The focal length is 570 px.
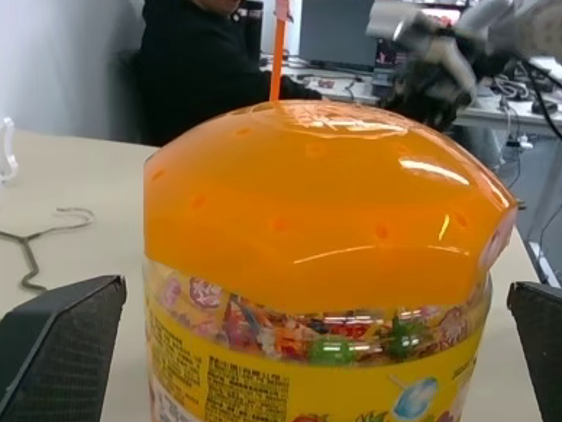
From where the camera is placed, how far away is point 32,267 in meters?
0.491

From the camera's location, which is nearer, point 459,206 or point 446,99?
point 459,206

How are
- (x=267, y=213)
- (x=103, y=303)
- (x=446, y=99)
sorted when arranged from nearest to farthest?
1. (x=103, y=303)
2. (x=267, y=213)
3. (x=446, y=99)

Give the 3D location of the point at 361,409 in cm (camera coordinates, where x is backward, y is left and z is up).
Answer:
(-16.9, -2.4, -6.0)

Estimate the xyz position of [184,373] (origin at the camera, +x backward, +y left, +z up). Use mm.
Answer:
(-184, 32, -53)

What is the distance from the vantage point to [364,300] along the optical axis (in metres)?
0.155

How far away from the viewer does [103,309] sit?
0.293 ft

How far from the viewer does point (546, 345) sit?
0.088m

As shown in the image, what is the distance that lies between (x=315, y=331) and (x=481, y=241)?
5.6cm

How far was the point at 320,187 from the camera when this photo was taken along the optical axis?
161mm

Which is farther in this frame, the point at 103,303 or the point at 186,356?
the point at 186,356

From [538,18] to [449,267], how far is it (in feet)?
1.159

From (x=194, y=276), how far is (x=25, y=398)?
105 mm

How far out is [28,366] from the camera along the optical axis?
0.210 feet

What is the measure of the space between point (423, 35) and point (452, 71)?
0.119 feet

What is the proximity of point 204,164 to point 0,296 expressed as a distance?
1.127ft

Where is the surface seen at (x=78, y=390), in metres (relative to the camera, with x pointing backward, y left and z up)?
(-0.076, 0.028, -0.025)

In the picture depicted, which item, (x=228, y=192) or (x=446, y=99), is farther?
(x=446, y=99)

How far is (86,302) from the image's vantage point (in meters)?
0.082

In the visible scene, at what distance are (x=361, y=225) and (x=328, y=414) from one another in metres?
0.060

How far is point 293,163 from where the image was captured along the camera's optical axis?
0.551 feet

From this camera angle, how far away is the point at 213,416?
181mm

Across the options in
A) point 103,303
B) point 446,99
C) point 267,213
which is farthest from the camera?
point 446,99
